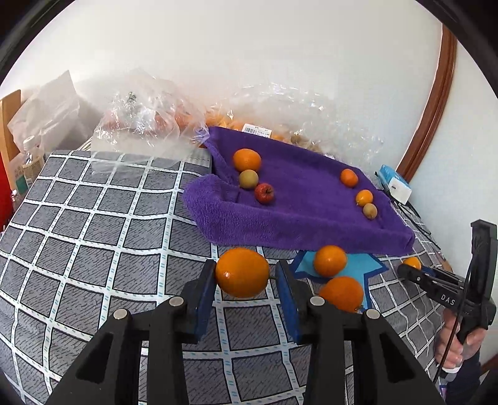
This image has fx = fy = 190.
**For a two-finger grasp, how wide is the small red fruit? Answer in a sentence.**
The real width of the small red fruit is roughly 0.023 m.

**Which is the far one, the tray or the kiwi? Answer in a sentence.**
Of the tray and the kiwi, the one with the larger depth is the kiwi.

